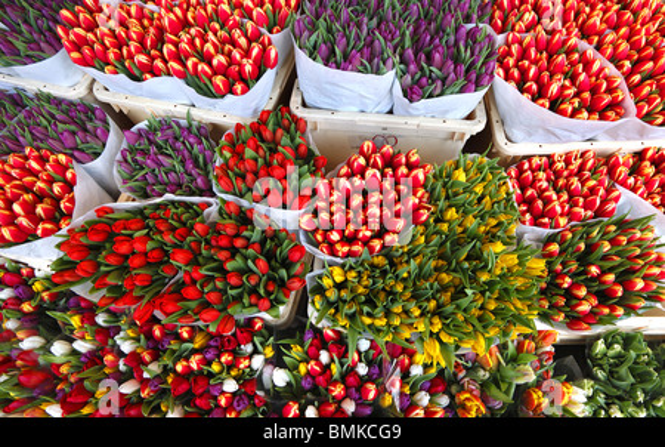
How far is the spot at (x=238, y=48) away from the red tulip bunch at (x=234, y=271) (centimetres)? The distance is about 50.6 centimetres.
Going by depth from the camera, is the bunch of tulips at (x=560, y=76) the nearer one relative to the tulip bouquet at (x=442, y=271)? Nope
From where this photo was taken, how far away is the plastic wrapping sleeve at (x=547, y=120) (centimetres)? It's roughly 89.3 centimetres from the lens.
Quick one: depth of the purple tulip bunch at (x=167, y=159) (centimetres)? I'd say 87.7 centimetres.
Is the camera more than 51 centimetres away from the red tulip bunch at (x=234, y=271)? Yep
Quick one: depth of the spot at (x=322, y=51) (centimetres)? It's 86.5 centimetres away.
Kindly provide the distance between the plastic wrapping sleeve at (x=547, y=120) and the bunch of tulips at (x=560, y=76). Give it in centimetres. They're about 10.4 centimetres apart.
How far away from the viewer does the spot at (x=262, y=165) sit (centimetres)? Estimated at 79.6 centimetres.
